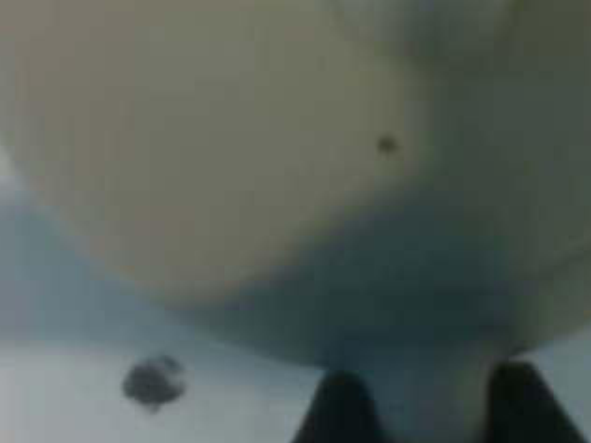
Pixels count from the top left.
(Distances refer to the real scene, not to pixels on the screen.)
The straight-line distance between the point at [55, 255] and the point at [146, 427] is 2.8 cm.
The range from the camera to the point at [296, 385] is 16.5 cm.
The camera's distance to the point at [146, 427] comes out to 16.5 cm.
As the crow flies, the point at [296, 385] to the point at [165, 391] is 1.8 cm.
